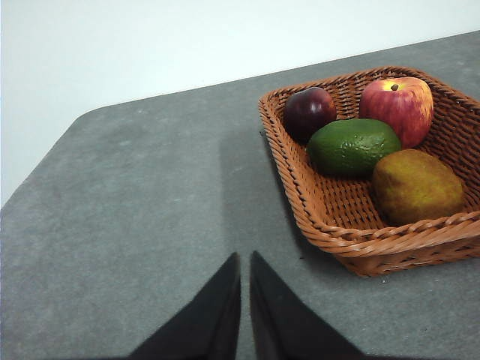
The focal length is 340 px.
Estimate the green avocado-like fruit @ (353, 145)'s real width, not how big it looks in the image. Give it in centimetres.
5.6 cm.
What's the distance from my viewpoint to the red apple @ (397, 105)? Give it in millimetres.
327 mm.
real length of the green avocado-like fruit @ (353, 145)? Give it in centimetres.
8.6 cm.
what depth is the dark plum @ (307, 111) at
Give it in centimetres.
38.0 cm.
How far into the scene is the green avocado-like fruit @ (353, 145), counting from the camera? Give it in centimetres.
30.7 cm.
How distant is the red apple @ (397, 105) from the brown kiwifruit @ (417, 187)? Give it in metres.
0.113 m.
